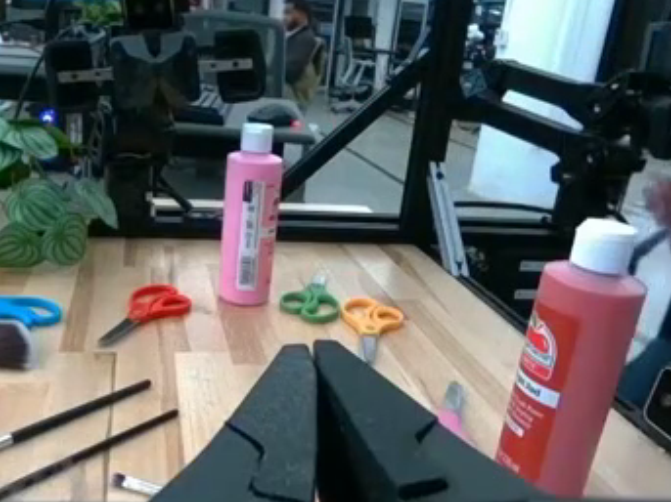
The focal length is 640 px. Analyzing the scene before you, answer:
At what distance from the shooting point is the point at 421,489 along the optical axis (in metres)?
0.061

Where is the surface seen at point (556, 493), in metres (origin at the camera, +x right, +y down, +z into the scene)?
(0.120, 0.134, 0.365)

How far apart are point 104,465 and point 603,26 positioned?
3990mm

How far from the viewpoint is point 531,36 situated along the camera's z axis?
3.627 meters

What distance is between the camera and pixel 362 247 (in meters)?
0.799

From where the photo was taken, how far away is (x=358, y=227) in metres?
0.819

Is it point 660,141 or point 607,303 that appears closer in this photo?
point 607,303

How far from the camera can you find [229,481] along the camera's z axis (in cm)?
6.0

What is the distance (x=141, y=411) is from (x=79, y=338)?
4.52 inches

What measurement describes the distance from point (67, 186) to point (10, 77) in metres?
0.624

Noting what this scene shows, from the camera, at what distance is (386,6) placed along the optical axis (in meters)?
4.606

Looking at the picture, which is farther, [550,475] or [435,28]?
[435,28]

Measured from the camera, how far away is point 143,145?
0.688 metres

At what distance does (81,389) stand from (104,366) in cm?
3.6

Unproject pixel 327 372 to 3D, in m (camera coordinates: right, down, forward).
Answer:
(-0.001, 0.018, 0.092)

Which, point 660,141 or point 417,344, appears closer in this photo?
point 417,344

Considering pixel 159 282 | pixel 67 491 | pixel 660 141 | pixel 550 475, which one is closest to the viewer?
pixel 67 491

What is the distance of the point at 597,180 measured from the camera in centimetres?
88.6

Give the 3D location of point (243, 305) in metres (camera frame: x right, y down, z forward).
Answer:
(-0.087, 0.051, 0.583)

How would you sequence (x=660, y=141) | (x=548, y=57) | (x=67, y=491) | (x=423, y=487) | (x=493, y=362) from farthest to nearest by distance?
(x=548, y=57) > (x=660, y=141) > (x=493, y=362) > (x=67, y=491) > (x=423, y=487)

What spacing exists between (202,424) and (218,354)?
9.6cm

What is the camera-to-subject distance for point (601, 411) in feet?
1.167
